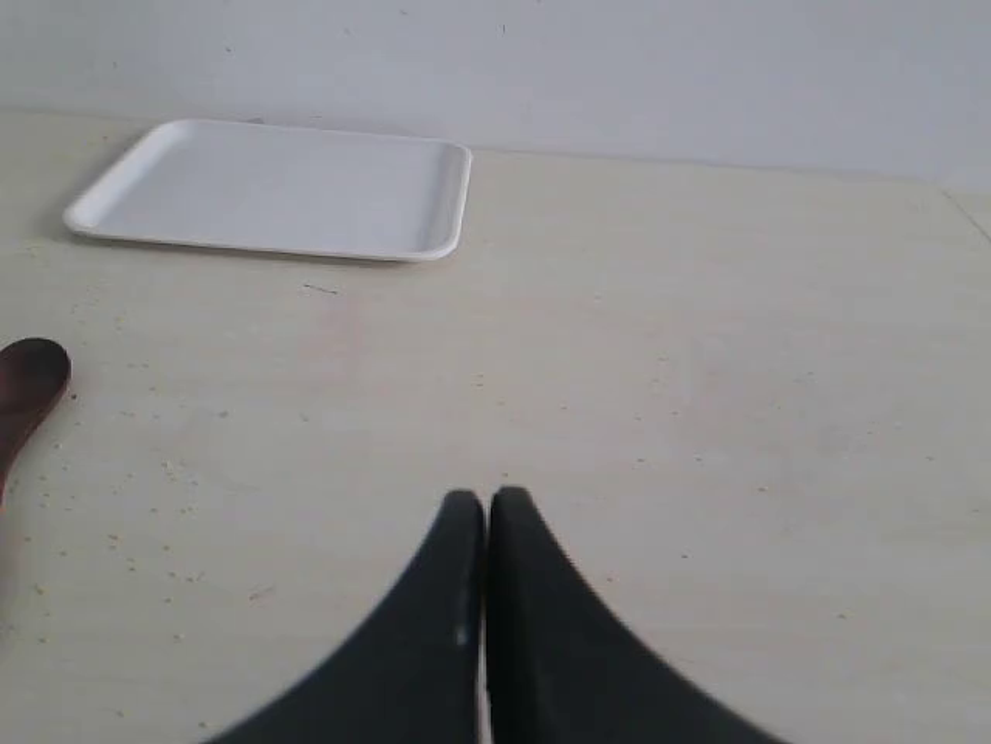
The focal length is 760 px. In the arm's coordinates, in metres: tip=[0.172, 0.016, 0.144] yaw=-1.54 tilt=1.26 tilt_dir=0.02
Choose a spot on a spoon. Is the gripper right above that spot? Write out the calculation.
Spoon: pixel (28, 389)
Where the gripper would land: below the picture
Offset right in the picture ≈ -0.217 m
Offset up in the picture ≈ 0.208 m
Picture right, in the arm's axes = (cos(yaw), sin(yaw)) = (cos(-1.54), sin(-1.54)) = (0.031, -1.000)
Picture up, in the arm's axes = (-sin(yaw), cos(yaw)) = (1.000, 0.031)
Move = offset right · picture right + offset up · picture up = -0.217 · (0.031, -1.000) + 0.208 · (1.000, 0.031) = (0.201, 0.223) m
New position = tip + move = (0.172, 0.016) + (0.201, 0.223) = (0.373, 0.239) m
Distance to move = √(0.201² + 0.223²) = 0.300 m
Lined up (within 0.02 m)? 0.300 ≥ 0.02, so no
